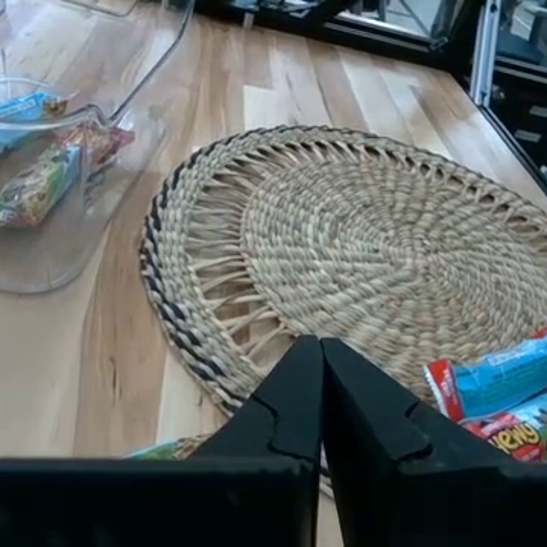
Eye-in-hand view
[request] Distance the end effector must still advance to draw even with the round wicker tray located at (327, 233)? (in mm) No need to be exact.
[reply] Around 248 millimeters forward.
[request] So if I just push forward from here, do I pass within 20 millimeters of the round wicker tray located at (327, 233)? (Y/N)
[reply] N.
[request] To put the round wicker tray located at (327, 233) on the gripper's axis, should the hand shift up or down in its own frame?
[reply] Move the gripper down.
